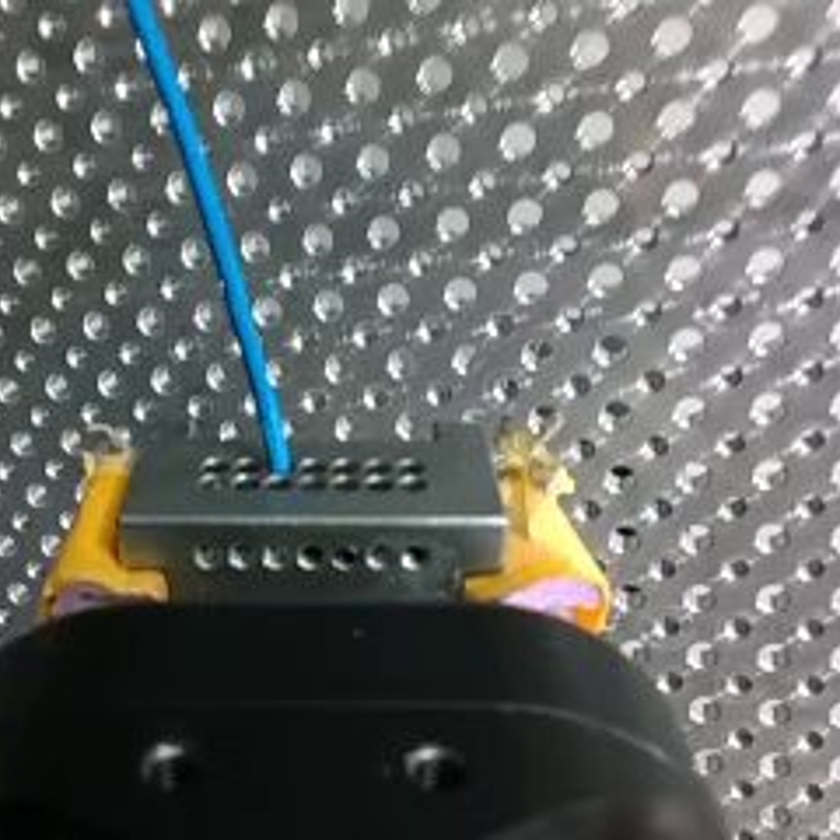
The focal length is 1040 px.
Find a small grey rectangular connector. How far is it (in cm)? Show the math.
Location: (358, 530)
Edge pixels: (120, 523), (501, 510)
Size in the image = √((501 − 120)² + (523 − 510)²) = 381 px
Actual size ≈ 4.3 cm
Depth = focal length × actual size ÷ size in the image = 1040 × 4.3 ÷ 381 = 11.7 cm
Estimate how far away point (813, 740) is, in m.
0.325
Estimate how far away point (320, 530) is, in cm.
11.6
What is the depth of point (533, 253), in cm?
29.3
